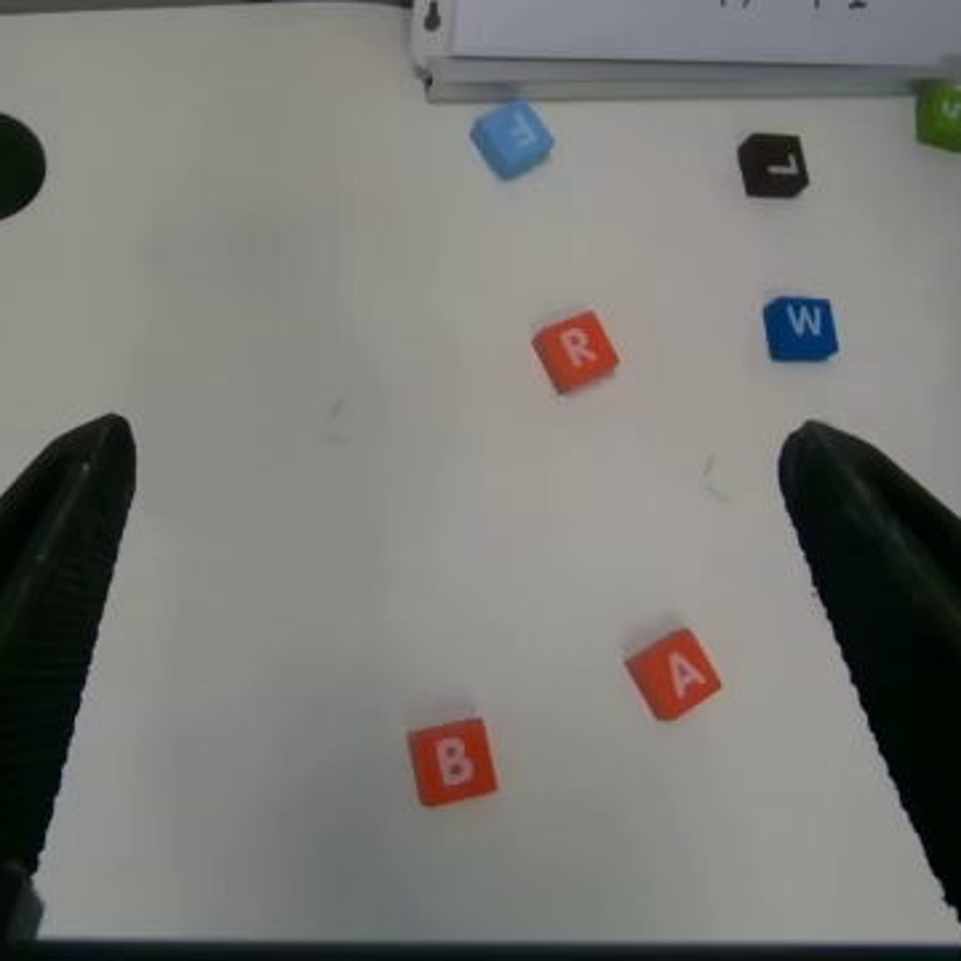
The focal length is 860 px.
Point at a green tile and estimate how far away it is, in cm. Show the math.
Position in the image: (946, 116)
Endpoints: (947, 84), (947, 150)
Size in pixels = 150 - 84 = 66 px
Real size ≈ 3.8 cm
Depth = focal length * real size / size in pixels = 860 * 3.8 / 66 = 49.5 cm
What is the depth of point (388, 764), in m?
0.354
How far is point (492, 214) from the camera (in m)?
0.431
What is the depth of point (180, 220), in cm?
39.8
